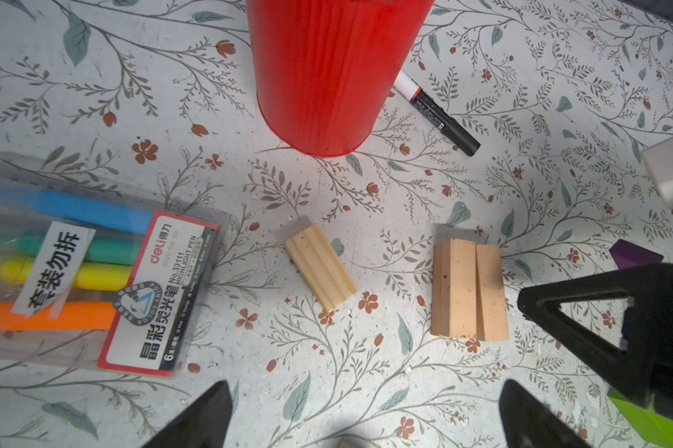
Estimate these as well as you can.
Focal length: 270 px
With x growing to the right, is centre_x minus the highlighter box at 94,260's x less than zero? no
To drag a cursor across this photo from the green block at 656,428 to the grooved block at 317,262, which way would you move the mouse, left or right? left
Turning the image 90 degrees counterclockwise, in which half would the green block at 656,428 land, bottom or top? top
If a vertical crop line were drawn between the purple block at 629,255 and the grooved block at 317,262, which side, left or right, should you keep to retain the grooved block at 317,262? left
